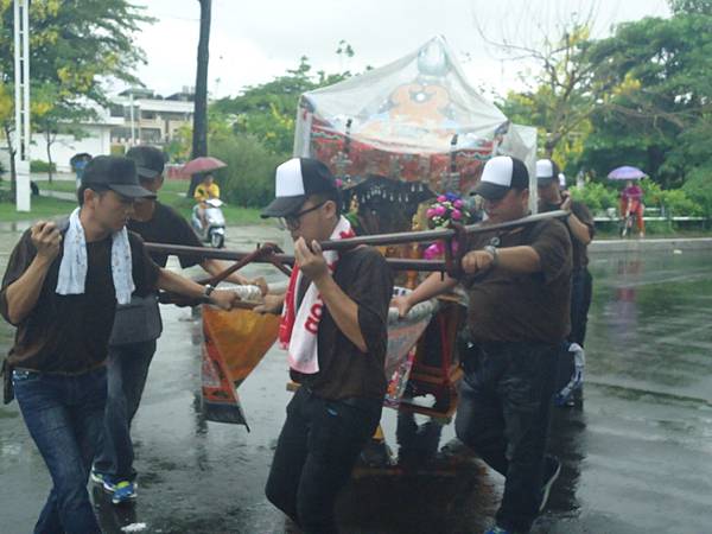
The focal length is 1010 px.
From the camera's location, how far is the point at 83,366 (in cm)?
382

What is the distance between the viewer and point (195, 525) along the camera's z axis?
487 centimetres

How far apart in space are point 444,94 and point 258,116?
42.1m

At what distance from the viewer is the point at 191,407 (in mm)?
7090

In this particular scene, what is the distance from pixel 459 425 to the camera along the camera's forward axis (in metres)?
4.77

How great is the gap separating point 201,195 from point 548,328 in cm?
1493

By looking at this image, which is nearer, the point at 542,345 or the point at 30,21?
the point at 542,345

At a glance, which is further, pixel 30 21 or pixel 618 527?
pixel 30 21

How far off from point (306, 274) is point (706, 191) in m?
28.4

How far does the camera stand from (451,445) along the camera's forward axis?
6.41 meters

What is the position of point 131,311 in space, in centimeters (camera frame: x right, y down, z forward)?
(-111, 22, 499)

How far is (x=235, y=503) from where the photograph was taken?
519 cm

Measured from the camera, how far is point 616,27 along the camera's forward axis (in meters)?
36.2

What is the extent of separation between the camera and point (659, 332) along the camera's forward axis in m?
11.0

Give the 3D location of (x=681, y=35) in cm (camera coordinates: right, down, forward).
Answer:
(1120, -798, 3478)

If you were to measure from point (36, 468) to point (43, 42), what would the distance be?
92.3 ft

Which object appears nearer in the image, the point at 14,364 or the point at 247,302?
the point at 14,364

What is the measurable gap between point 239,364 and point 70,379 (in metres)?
1.90

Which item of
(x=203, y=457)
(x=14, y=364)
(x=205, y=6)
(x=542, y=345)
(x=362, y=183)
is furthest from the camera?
(x=205, y=6)

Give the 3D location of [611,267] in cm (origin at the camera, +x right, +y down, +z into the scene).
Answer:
(482, 1, 1908)

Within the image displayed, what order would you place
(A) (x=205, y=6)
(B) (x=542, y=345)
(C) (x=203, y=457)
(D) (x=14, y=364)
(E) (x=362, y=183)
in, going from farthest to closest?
(A) (x=205, y=6)
(E) (x=362, y=183)
(C) (x=203, y=457)
(B) (x=542, y=345)
(D) (x=14, y=364)

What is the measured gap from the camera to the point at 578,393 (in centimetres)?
753

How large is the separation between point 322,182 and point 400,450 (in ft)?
9.74
